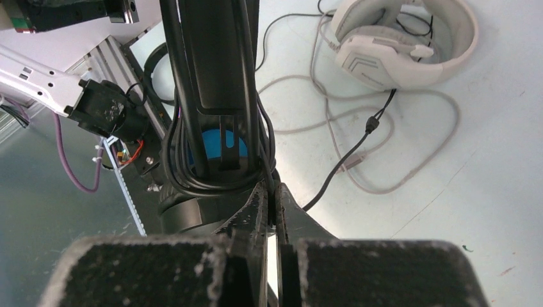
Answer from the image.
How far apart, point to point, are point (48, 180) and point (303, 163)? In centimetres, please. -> approximately 57.2 cm
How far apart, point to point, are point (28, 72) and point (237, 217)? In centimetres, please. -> approximately 45.9 cm
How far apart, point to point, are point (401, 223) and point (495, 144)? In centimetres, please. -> approximately 17.4 cm
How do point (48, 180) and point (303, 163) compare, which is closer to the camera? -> point (303, 163)
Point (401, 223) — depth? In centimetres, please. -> approximately 38.8 cm
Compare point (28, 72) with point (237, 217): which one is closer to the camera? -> point (237, 217)
